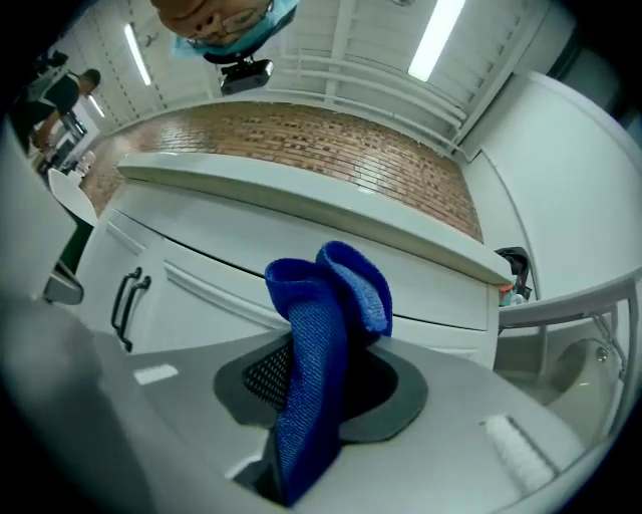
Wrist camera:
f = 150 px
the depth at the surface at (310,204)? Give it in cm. 18.0 centimetres or so.
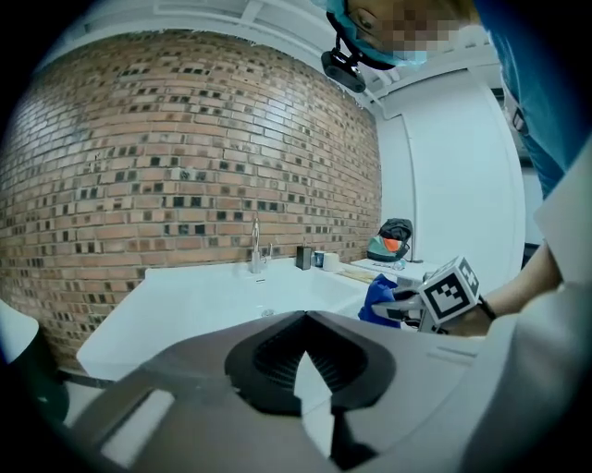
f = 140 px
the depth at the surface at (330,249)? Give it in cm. 100.5 centimetres or so.
